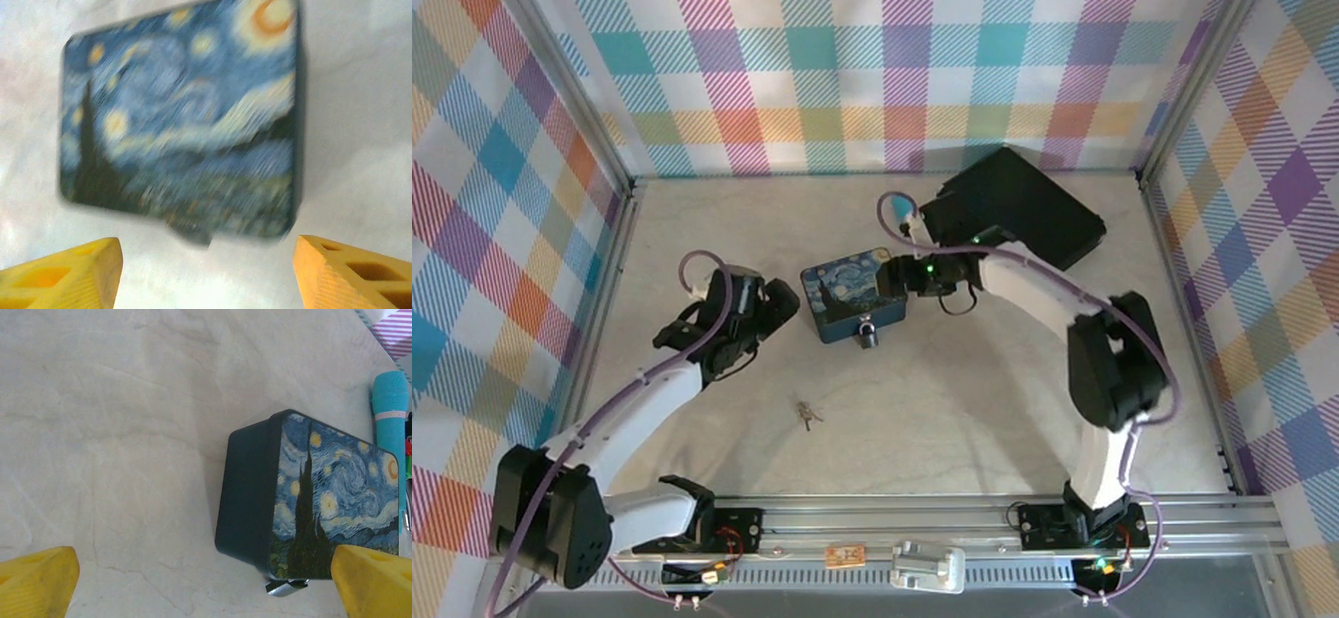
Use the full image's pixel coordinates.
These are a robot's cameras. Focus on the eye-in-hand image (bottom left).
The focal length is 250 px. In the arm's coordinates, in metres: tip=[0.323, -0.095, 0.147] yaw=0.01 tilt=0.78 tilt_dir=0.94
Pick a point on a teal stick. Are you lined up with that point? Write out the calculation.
Teal stick: pixel (391, 398)
Going straight down, the gripper lands at: (122, 529)
Error right in the image ≈ 0.356 m
Error up in the image ≈ 0.163 m
Image right, in the arm's axes = (cos(yaw), sin(yaw)) = (cos(0.01), sin(0.01)) = (1.000, 0.010)
Image up, in the arm's axes = (-sin(yaw), cos(yaw)) = (-0.010, 1.000)
Move = error right * image right + error up * image up = 0.356 * (1.000, 0.010) + 0.163 * (-0.010, 1.000) = (0.354, 0.167) m
Target = tip + move = (0.323, -0.095) + (0.354, 0.167) = (0.677, 0.072) m
Distance to move = sqrt(0.354^2 + 0.167^2) = 0.391 m
Lined up (within 0.02 m)? 0.391 >= 0.02, so no
